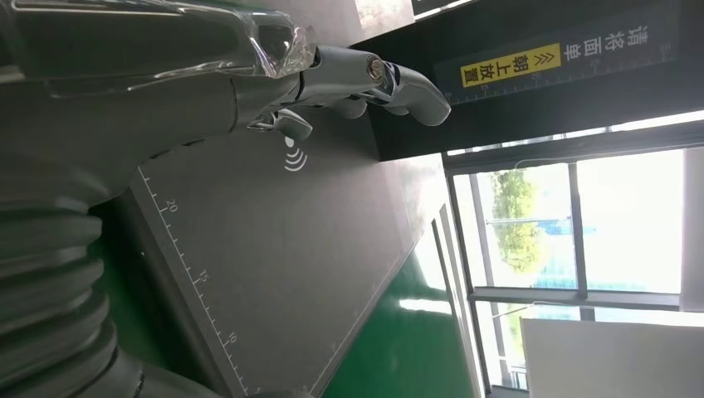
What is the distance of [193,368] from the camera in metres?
0.181
